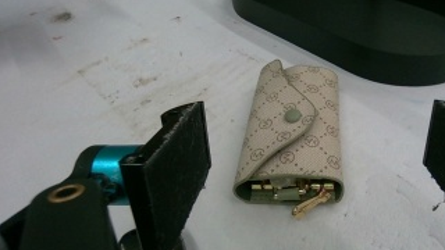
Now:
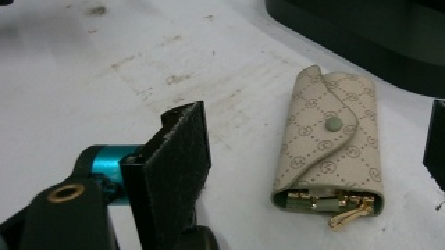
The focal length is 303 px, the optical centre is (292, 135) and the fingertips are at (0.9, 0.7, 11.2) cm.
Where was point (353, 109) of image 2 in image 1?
[313, 100]
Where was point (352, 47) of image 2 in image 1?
[317, 41]
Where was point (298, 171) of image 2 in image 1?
[257, 163]
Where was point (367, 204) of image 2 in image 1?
[327, 191]
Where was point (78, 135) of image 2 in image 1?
[43, 142]
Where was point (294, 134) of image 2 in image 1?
[255, 127]
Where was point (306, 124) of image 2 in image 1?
[266, 117]
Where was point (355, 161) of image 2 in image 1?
[313, 150]
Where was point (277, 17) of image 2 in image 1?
[244, 15]
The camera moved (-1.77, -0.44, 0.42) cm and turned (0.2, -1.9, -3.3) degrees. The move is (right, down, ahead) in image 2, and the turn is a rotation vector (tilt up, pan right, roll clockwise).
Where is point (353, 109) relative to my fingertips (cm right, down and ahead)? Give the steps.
Match in image 1: (313, 100)
Lens distortion: small
Without the rotation = (313, 100) rotated by (-0.2, 1.9, 3.3) degrees = (325, 103)
Shift in x = 325 - 353 = -28 px
Pixels from centre = 325 - 292 = 33 px
Depth = (focal length * move right - pixels from centre * move ahead) / shift = (303 * (-1.77) - 33 * 0.42) / (-28) = (-536.31 - 13.86) / (-28) = -550.17 / (-28) = 19.6 cm
Right of the camera = (x - centre x) * depth / focal length = (353 - 292) * 19.6 / 303 = 3.9 cm
Down from the camera = (y - centre y) * depth / focal length = (109 - 135) * 19.6 / 303 = -1.7 cm
From the fingertips = (right, down, depth) - fingertips = (3.9, -1.7, 19.6) - (0.9, 0.7, 11.2) = (3.0, -2.4, 8.4) cm
Would the fingertips close on that exact spot? no
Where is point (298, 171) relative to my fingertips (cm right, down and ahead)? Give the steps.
Match in image 1: (257, 163)
Lens distortion: small
Without the rotation = (257, 163) rotated by (-0.2, 1.9, 3.3) degrees = (266, 162)
Shift in x = 266 - 298 = -32 px
Pixels from centre = 266 - 292 = -26 px
Depth = (focal length * move right - pixels from centre * move ahead) / shift = (303 * (-1.77) - (-26) * 0.42) / (-32) = (-536.31 - (-10.92)) / (-32) = -525.39 / (-32) = 16.4 cm
Right of the camera = (x - centre x) * depth / focal length = (298 - 292) * 16.4 / 303 = 0.3 cm
Down from the camera = (y - centre y) * depth / focal length = (171 - 135) * 16.4 / 303 = 1.9 cm
From the fingertips = (right, down, depth) - fingertips = (0.3, 1.9, 16.4) - (0.9, 0.7, 11.2) = (-0.6, 1.2, 5.2) cm
Would the fingertips close on that exact spot? no
